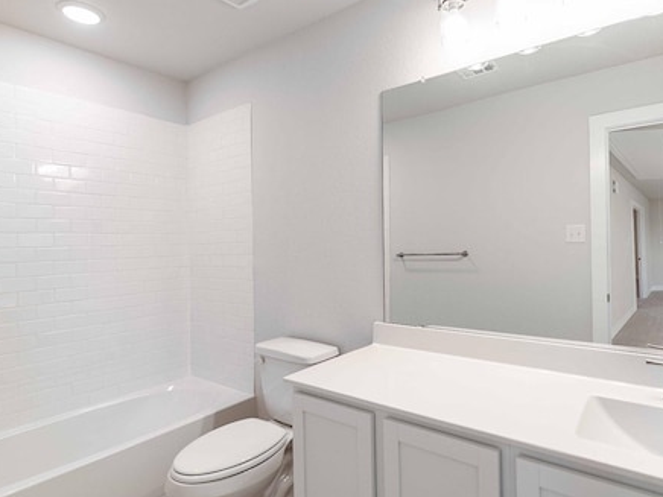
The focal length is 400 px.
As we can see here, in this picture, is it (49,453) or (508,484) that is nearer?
(508,484)

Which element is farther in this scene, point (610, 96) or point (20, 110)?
point (20, 110)

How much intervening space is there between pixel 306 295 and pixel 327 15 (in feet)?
4.71

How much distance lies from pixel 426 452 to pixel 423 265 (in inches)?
33.0

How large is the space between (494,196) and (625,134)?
0.48m

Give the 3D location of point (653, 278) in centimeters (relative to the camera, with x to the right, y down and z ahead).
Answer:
(109, 10, 125)

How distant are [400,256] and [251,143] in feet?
4.05

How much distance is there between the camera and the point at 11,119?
89.9 inches

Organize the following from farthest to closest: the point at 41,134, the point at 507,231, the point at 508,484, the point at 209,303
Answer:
the point at 209,303, the point at 41,134, the point at 507,231, the point at 508,484

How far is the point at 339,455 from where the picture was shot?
126cm

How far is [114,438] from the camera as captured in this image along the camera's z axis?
2515 millimetres

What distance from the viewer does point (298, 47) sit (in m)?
2.20

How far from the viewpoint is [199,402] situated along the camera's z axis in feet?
8.67

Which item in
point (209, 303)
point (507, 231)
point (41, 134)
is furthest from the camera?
point (209, 303)

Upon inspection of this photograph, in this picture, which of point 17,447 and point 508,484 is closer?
point 508,484

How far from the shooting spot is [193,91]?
2.92 meters

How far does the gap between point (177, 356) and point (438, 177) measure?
7.15 ft

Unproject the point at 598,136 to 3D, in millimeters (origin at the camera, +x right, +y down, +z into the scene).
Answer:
(925, -390, 1290)

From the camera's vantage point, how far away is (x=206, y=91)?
282 centimetres

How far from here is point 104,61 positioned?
2.60m

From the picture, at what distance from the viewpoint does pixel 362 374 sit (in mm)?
1421

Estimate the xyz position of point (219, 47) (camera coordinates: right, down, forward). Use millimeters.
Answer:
(-630, -1170, 2438)

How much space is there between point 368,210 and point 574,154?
0.89 m
